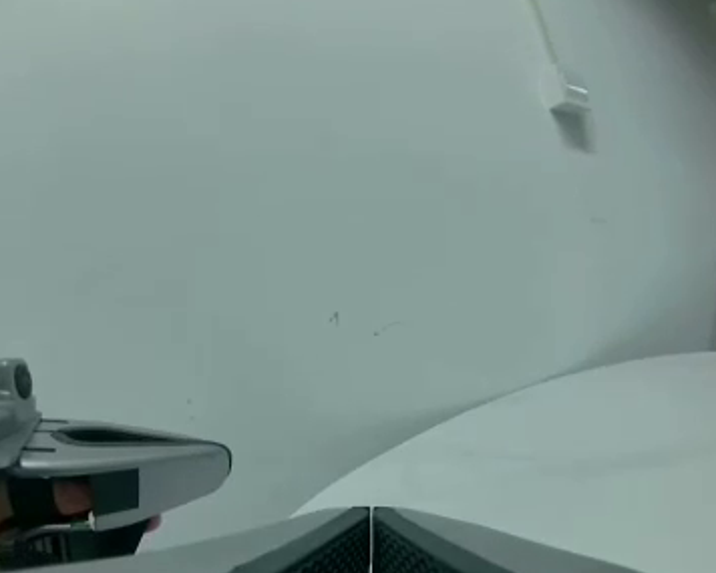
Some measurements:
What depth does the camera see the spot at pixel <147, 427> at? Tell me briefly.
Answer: Roughly 382 mm.
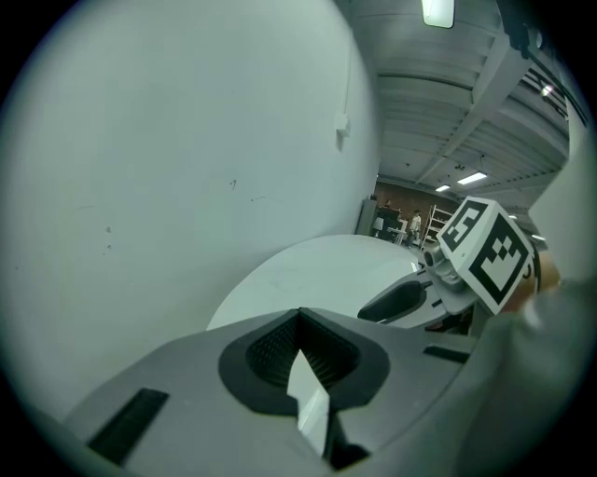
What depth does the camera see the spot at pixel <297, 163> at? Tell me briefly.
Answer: Roughly 434 mm.
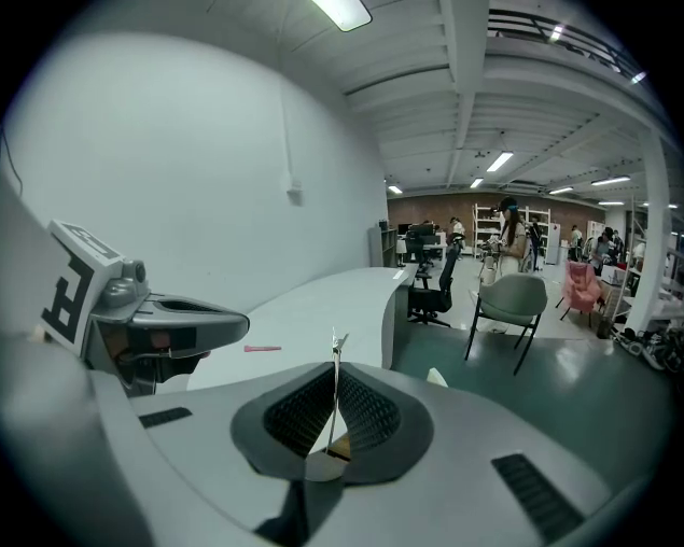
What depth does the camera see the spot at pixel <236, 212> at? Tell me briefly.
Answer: Roughly 613 mm.
